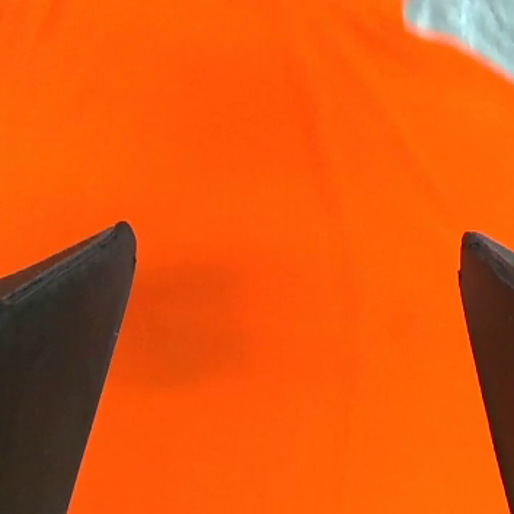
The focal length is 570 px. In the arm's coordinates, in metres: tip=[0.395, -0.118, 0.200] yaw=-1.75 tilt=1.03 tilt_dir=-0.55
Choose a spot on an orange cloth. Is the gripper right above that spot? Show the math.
Orange cloth: at (162, 44)
Going straight down, the gripper lands at: (129, 217)
Gap right in the image ≈ 0.014 m
Gap up in the image ≈ 0.096 m
Image right, in the arm's axes = (cos(yaw), sin(yaw)) = (cos(-1.75), sin(-1.75)) = (-0.178, -0.984)
Image up, in the arm's axes = (-sin(yaw), cos(yaw)) = (0.984, -0.178)
Move = gap right · image right + gap up · image up = 0.014 · (-0.178, -0.984) + 0.096 · (0.984, -0.178) = (0.092, -0.031) m
Goal = tip + move = (0.395, -0.118) + (0.092, -0.031) = (0.487, -0.149) m
Distance to move = √(0.092² + (-0.031)²) = 0.097 m
Lined up (within 0.02 m)? 0.097 ≥ 0.02, so no
